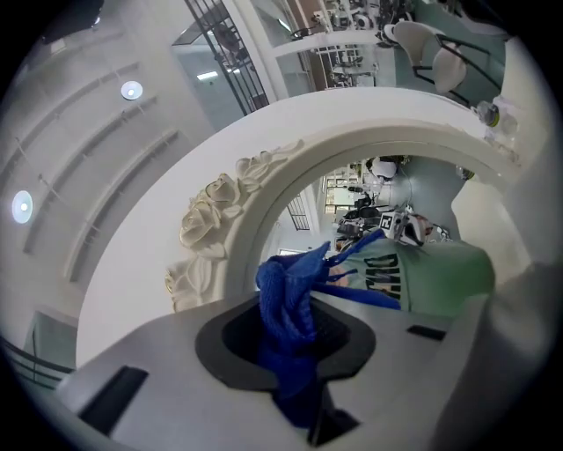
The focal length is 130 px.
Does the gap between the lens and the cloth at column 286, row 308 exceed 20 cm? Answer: no
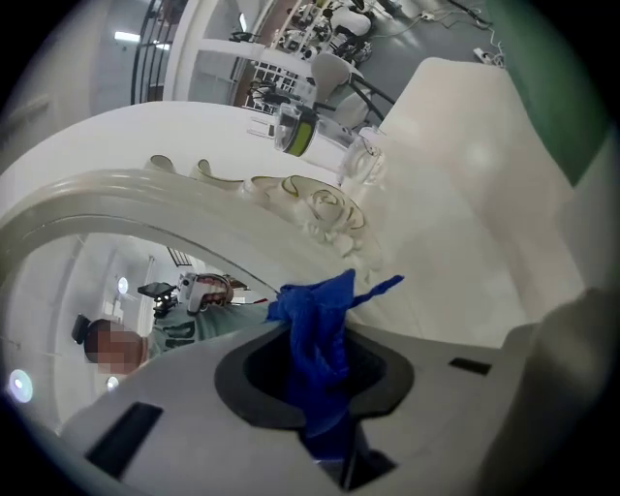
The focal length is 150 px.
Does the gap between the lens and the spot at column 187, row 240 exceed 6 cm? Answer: yes
